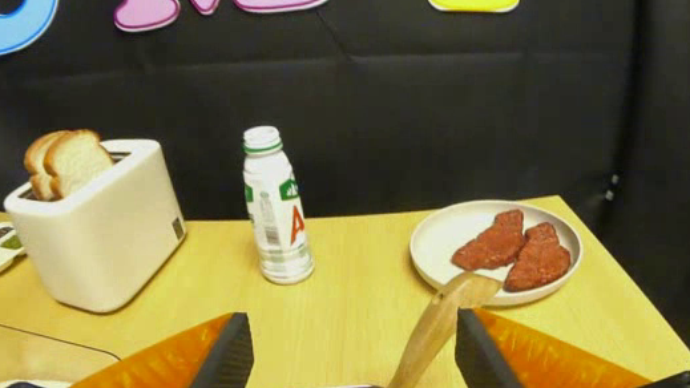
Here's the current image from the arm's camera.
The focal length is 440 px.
Of the surface at (87, 315) and the surface at (59, 217), which sits deeper in the scene?
The surface at (87, 315).
Of the surface at (646, 203) and the surface at (13, 251), which sits deeper in the scene?
The surface at (646, 203).
How far into the scene is the surface at (406, 41), counting from the camera? (Unit: inches)
About 24.2 inches.
Give me the depth of the surface at (431, 101). (Unit: inches)
About 26.2 inches.
What's the spatial distance between the surface at (646, 203) and the surface at (87, 315)? (Unit: inches)
About 38.2 inches.
